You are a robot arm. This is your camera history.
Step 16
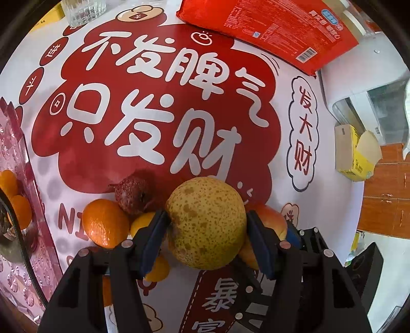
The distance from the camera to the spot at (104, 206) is 10.8 centimeters.
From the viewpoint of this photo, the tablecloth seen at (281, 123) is 20.2 centimeters away.
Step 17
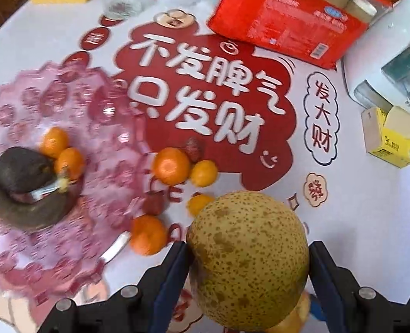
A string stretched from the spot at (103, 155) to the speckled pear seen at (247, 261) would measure 24.1 centimeters.
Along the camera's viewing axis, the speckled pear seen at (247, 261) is 9.0 centimeters out.
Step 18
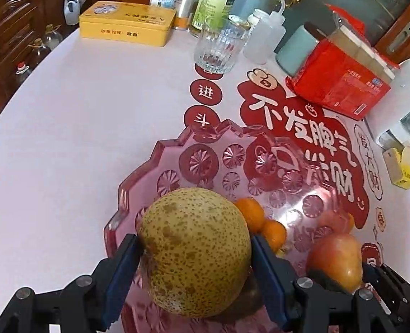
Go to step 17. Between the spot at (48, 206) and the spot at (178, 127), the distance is 20.4 centimeters.
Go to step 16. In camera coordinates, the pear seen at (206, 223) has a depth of 9.5 centimeters.
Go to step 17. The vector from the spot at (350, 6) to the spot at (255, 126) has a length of 30.1 centimeters.
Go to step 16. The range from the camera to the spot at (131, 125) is 14.5 centimeters.
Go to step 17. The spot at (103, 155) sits 27.6 centimeters from the camera.
